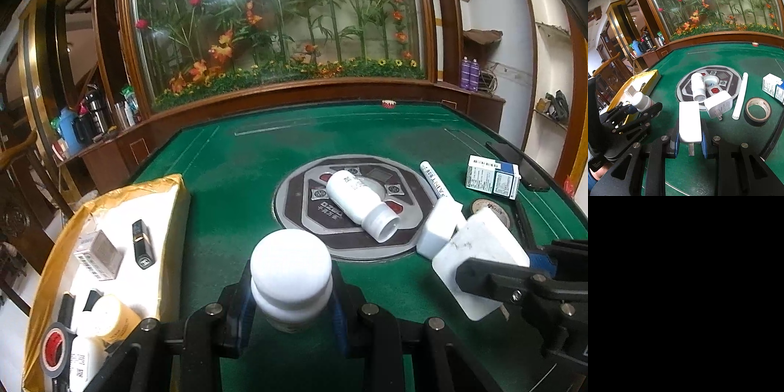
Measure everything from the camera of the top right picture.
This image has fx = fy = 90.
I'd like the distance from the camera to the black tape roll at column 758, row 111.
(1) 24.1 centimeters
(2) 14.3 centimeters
2
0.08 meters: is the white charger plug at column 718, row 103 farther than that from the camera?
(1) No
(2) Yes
2
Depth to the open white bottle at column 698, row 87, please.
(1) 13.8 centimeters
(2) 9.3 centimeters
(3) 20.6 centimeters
3
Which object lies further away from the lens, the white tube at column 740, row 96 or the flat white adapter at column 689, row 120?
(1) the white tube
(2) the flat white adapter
1
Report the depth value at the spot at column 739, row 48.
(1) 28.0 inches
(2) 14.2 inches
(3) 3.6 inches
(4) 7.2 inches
2
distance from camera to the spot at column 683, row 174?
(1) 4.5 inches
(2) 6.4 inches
1
